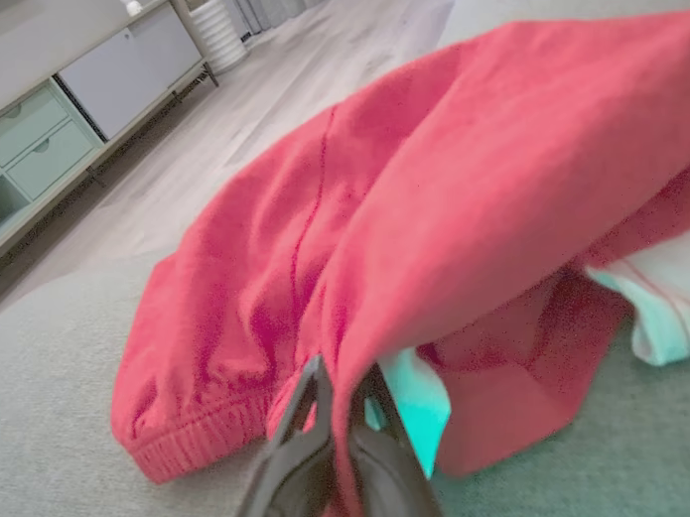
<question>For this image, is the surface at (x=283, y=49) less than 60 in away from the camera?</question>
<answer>Nope.</answer>
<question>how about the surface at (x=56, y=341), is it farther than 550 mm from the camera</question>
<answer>Nope.</answer>
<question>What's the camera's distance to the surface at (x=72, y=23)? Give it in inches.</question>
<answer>99.0 in.</answer>
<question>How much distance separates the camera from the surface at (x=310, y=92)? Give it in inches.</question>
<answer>77.2 in.</answer>
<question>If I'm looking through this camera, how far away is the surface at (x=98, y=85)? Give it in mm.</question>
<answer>2181 mm.</answer>
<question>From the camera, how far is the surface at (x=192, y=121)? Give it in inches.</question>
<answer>99.4 in.</answer>
